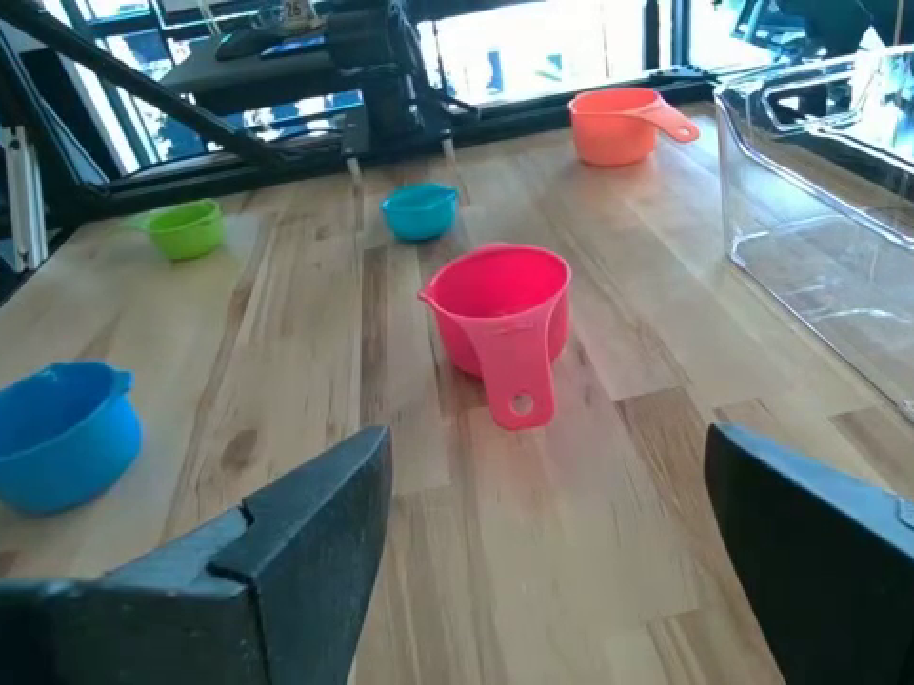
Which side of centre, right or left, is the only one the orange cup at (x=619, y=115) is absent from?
left
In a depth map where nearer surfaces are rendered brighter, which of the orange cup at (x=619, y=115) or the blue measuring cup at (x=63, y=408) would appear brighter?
the blue measuring cup
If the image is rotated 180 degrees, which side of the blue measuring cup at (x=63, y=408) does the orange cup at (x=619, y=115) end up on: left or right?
left
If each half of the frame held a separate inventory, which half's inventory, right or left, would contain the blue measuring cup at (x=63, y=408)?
left
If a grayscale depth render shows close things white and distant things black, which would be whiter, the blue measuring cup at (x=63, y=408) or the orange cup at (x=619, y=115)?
the blue measuring cup
